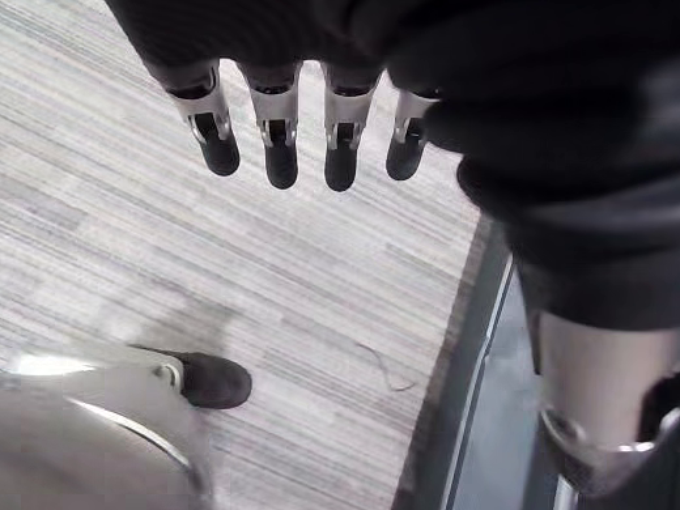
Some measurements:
For this photo, is the spot at [279, 443] or the spot at [120, 45] closer to the camera? Format: JSON
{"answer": "spot at [279, 443]"}
For this photo, is the spot at [437, 237] or the spot at [236, 315] closer to the camera? Format: JSON
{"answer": "spot at [236, 315]"}
What's the camera's distance to the spot at [373, 365] (m)? Format: JSON
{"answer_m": 0.615}
What is the direct line distance between the spot at [437, 237] and the spot at [236, 315] (m)? Format: JSON
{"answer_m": 0.378}
Quick one: depth of the spot at [199, 283] (m)? Format: JSON
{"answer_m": 0.574}
Tell me the distance from the viewpoint to the spot at [144, 237]. I need it in m. Format: JSON
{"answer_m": 0.569}
The spot at [199, 283] to the spot at [144, 237], how far (m)? Format: JSON
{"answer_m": 0.102}
The spot at [373, 365] from the spot at [120, 45], distance (m)? Format: JSON
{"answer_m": 0.643}
